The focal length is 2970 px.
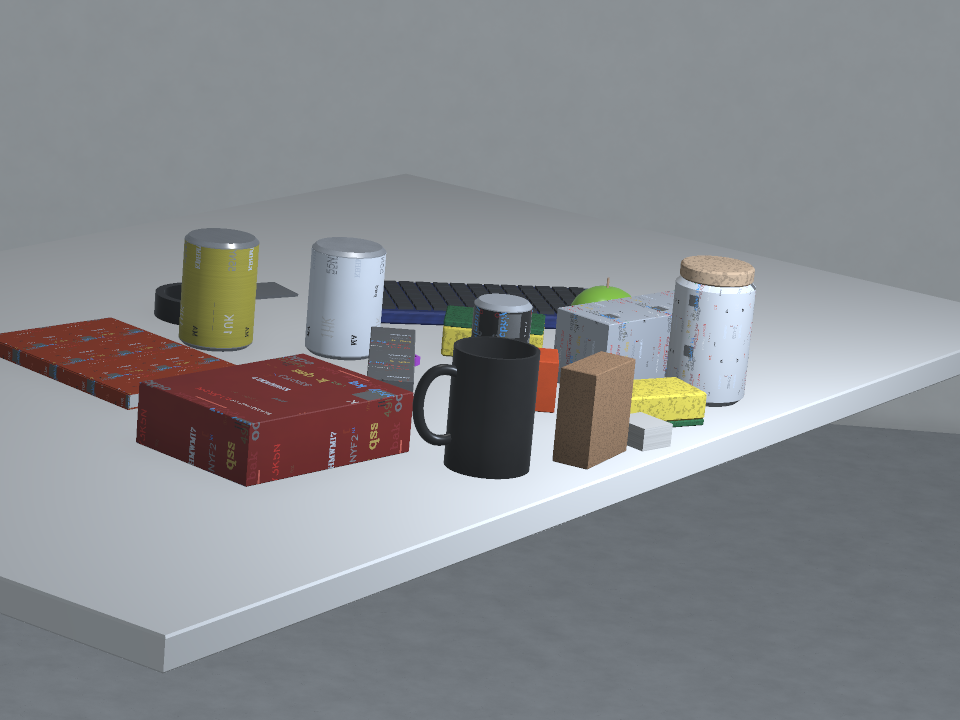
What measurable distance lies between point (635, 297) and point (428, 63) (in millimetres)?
3063

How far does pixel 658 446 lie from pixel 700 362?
16.5 centimetres

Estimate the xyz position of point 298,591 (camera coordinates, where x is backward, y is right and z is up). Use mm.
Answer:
(-2297, -140, -179)

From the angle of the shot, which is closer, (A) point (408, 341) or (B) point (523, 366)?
(B) point (523, 366)

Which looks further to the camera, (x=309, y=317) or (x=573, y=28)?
(x=573, y=28)

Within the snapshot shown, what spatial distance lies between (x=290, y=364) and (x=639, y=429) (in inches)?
12.83

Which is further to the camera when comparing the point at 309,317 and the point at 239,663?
the point at 239,663

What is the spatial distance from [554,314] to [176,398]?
667 mm

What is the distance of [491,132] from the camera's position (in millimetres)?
6034

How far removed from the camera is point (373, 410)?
2.621 meters

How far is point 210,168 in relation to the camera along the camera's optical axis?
604.3 cm

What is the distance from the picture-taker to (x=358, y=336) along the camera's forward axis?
2.942m

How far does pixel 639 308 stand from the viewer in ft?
9.667

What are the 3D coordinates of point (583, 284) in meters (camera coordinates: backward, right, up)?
(-3.347, 0.117, 0.085)

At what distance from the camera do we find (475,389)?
2594 mm

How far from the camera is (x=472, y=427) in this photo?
2.602 metres

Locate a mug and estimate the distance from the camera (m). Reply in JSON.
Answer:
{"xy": [485, 407], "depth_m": 2.594}

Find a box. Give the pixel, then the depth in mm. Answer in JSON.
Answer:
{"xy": [273, 418], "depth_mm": 2537}

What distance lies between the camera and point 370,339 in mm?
2874
